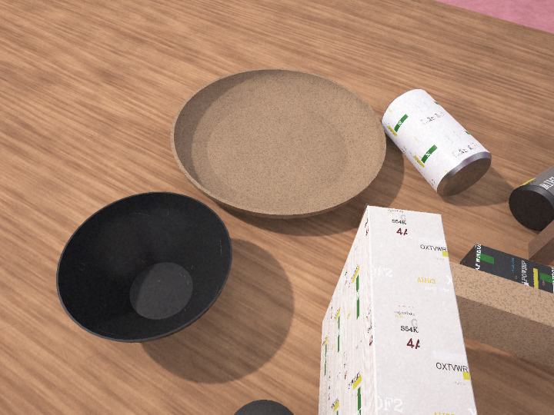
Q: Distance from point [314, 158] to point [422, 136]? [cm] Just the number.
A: 12.4
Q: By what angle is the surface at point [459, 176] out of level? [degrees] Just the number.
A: 90
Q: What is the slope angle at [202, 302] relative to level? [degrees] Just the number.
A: 55
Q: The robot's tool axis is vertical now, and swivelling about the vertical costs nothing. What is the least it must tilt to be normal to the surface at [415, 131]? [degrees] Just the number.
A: 56
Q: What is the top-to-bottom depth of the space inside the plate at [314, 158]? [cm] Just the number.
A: 2.9
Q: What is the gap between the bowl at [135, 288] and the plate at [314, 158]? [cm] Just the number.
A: 3.7
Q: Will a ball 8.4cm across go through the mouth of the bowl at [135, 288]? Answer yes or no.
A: yes
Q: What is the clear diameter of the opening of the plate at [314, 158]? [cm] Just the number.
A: 24.2
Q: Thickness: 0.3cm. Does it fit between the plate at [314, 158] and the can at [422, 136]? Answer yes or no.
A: yes
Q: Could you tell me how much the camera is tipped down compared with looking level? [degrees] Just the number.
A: 53
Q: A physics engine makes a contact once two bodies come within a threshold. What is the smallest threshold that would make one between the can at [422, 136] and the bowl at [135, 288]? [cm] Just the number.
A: 23.6
